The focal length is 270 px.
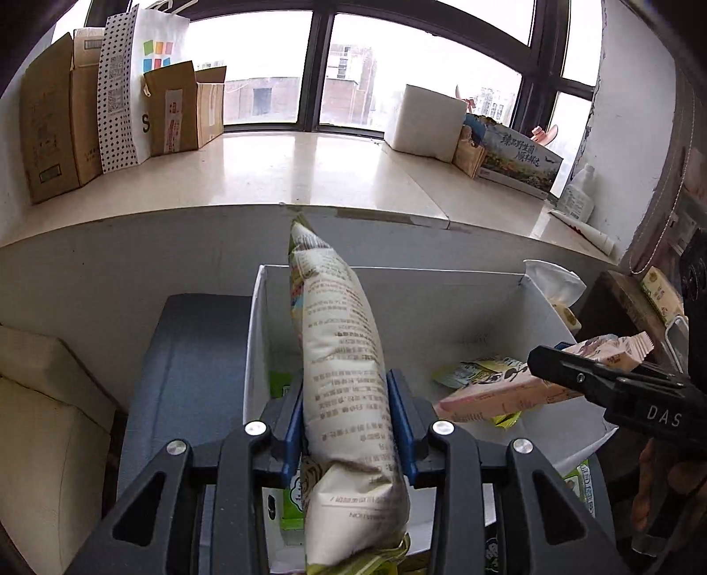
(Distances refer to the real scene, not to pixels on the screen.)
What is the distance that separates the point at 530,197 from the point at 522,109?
410 millimetres

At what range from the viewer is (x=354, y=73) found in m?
0.569

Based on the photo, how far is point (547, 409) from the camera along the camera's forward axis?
8.84 inches

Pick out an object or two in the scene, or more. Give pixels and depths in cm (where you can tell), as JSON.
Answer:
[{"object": "tall cream snack bag", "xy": [340, 363], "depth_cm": 9.3}, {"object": "printed carton", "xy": [517, 155], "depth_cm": 51.7}, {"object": "white open box", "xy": [442, 283], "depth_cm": 25.1}, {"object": "pale window ledge", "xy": [309, 173]}, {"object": "paper bag", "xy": [138, 110]}]

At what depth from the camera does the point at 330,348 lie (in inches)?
3.81

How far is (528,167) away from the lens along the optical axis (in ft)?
1.778

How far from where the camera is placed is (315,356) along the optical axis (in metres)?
0.097

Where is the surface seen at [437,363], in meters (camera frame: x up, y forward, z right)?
(-0.067, 0.307, 0.105)

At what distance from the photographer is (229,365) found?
0.272 metres

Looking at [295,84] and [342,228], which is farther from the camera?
[295,84]

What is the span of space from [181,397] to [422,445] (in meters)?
0.258

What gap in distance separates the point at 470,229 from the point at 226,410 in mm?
357

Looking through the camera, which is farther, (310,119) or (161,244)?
(310,119)

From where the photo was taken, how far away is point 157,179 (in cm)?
31.7

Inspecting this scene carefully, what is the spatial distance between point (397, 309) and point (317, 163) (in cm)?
29.6

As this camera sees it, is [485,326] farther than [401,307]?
Yes

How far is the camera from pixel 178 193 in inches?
11.01

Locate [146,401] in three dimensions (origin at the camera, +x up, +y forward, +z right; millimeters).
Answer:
(-101, 217, -215)
